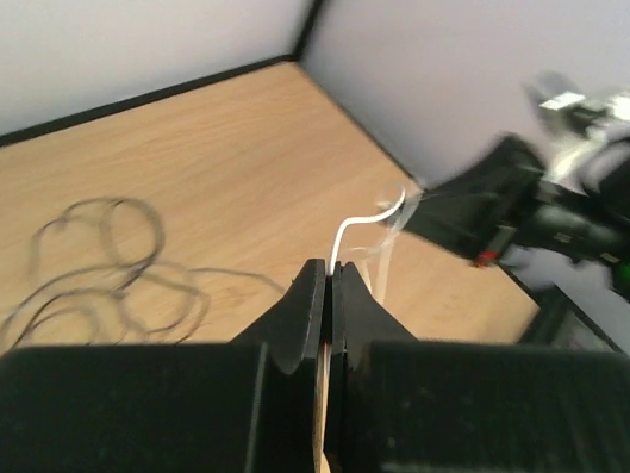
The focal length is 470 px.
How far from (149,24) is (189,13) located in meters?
0.07

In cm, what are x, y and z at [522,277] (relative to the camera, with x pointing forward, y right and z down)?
(95.2, 42.9, 8.3)

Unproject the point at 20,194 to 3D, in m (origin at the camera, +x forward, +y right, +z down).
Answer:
(0.619, -0.388, -0.055)

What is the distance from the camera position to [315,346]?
0.263ft

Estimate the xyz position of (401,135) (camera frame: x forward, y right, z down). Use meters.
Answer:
(0.980, 0.185, -0.216)

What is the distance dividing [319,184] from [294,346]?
2.487ft

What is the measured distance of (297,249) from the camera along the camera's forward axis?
0.73m

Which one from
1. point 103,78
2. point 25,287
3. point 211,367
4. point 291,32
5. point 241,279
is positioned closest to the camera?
point 211,367

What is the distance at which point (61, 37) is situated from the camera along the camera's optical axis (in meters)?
0.62

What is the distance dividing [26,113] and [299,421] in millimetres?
782

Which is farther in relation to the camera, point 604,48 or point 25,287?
point 604,48

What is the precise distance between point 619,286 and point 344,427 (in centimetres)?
43.4

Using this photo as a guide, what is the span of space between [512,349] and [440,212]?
14.58 inches

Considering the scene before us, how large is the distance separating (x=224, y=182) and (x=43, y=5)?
1.086ft

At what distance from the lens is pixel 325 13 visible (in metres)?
0.96

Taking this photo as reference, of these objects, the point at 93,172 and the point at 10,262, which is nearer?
the point at 10,262

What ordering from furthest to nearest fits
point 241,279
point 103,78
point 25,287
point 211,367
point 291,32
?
point 291,32 > point 103,78 > point 241,279 > point 25,287 > point 211,367

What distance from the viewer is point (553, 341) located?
82.9 centimetres

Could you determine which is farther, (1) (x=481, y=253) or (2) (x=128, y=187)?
(2) (x=128, y=187)

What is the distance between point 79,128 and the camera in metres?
0.71

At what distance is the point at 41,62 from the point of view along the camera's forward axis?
632mm

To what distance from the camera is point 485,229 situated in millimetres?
387

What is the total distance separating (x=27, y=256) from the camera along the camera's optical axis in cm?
58.0
